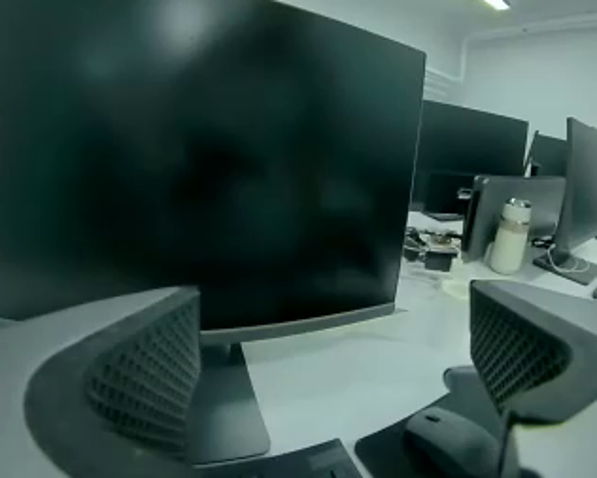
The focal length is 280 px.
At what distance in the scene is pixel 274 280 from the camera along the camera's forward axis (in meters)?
0.28

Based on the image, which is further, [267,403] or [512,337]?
[267,403]

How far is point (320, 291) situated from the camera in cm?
30.7

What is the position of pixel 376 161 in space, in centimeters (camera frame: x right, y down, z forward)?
(8.0, -7.7, 27.8)

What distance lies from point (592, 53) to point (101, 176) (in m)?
4.43

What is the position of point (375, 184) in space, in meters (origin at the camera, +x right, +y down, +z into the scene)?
(0.079, -0.055, 0.286)

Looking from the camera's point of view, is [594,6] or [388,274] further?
[594,6]

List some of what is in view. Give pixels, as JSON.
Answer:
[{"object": "mouse", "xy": [446, 441]}]

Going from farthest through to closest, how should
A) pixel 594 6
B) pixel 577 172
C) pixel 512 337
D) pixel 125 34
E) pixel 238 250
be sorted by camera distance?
1. pixel 594 6
2. pixel 577 172
3. pixel 238 250
4. pixel 125 34
5. pixel 512 337

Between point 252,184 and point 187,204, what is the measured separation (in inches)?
2.19

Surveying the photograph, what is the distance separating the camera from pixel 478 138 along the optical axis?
0.81 metres

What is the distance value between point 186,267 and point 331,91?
8.01 inches

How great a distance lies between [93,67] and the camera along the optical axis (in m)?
0.17

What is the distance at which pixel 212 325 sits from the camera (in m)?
0.28

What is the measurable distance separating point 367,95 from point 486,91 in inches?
177.34

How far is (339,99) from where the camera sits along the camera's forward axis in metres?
0.24

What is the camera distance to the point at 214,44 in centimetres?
19.3

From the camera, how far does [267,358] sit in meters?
0.43
